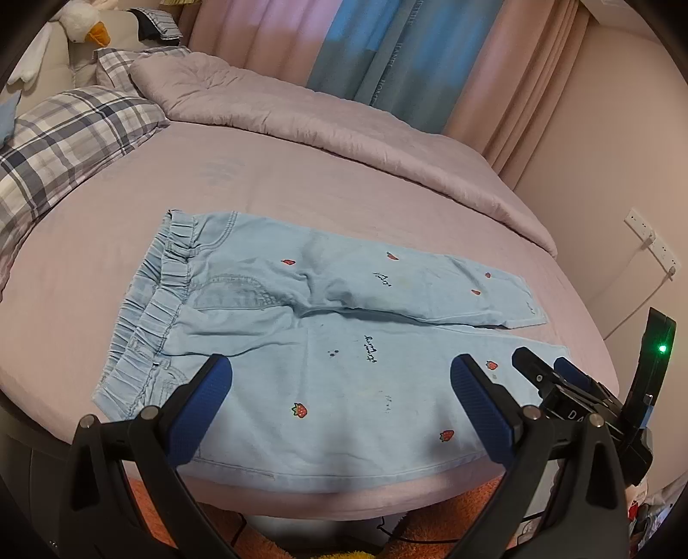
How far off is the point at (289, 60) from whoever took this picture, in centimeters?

98 cm

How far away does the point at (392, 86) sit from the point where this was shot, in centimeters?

108 cm

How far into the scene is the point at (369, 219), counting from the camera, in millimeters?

460 mm

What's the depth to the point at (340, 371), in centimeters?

23 cm

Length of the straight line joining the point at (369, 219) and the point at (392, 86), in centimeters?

112 cm

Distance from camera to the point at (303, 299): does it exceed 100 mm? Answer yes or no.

yes

